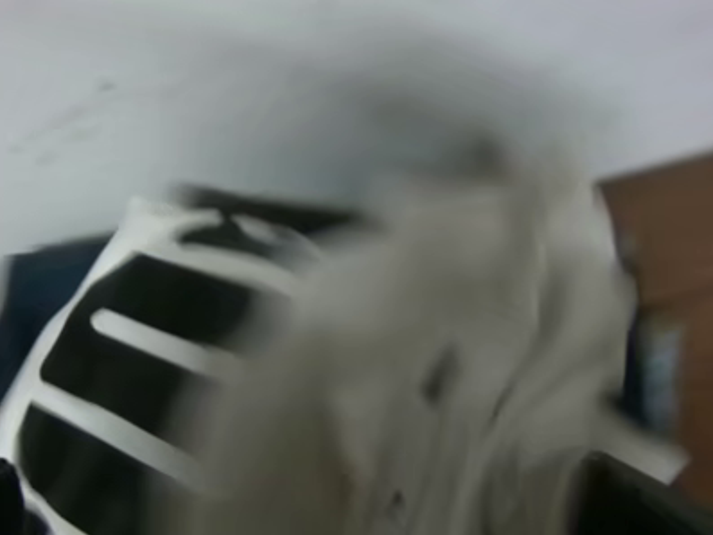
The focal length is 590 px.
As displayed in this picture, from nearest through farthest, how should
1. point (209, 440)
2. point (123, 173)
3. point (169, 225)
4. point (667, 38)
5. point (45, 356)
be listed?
point (209, 440) < point (45, 356) < point (169, 225) < point (667, 38) < point (123, 173)

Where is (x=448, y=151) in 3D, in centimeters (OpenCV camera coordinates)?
(3.9, -5.0, 26.1)

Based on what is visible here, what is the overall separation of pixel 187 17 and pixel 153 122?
0.168 feet

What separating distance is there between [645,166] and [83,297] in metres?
0.254

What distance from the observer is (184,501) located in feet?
0.472

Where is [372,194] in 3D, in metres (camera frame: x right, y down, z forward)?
(0.007, -0.034, 0.281)

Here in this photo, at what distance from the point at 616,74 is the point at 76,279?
9.10 inches

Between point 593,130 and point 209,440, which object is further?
point 593,130

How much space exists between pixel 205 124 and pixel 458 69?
0.100m

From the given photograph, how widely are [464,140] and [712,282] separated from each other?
0.124 meters

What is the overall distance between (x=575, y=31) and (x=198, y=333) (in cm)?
16.6

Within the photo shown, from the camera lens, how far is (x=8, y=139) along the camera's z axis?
22.6cm

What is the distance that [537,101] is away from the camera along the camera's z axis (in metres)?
0.242

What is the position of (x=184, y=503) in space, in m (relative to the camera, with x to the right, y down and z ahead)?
(-0.044, 0.060, 0.144)

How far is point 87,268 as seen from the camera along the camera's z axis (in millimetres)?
238

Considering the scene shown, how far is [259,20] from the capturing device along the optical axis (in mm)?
194

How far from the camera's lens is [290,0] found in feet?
0.622

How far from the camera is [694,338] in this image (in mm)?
258

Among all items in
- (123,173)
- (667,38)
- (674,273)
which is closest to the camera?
(667,38)

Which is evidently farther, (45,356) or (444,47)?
(444,47)

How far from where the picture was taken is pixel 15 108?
0.213 meters

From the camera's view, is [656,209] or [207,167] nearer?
[207,167]

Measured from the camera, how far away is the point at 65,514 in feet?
0.494
